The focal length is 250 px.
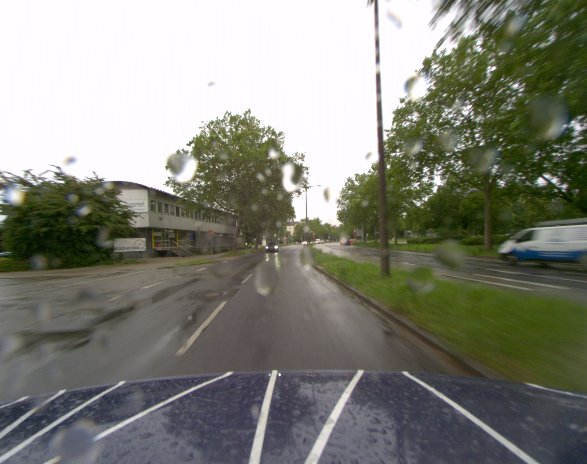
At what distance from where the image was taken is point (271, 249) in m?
37.8

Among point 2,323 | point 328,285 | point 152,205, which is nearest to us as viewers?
point 2,323

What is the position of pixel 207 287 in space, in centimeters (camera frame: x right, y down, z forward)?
(-328, 210, 934)

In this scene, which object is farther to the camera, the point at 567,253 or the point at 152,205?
the point at 152,205

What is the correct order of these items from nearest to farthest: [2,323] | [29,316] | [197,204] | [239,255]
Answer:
[2,323], [29,316], [197,204], [239,255]

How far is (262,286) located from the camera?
9.27m

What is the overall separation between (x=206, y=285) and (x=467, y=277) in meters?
10.3

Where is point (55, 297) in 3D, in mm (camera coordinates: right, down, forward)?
(-7920, 2181, 7787)

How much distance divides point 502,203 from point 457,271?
36.4m

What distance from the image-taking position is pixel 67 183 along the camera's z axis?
65.4 ft

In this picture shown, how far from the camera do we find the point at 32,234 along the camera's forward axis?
17212mm

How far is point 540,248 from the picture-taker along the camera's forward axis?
41.5 ft

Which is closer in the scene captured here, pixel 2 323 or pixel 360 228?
pixel 2 323

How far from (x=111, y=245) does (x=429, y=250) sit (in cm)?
3145

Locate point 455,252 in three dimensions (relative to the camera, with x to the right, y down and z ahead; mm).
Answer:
(14455, 1935, 23991)

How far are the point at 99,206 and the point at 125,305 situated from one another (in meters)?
17.8

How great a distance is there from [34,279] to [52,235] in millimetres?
5030

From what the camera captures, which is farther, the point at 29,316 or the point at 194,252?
the point at 194,252

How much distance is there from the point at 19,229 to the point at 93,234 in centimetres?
444

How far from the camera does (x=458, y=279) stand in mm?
10116

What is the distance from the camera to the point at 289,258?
23.2 m

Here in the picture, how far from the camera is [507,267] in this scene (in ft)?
45.3

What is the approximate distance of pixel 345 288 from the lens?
8.21 metres
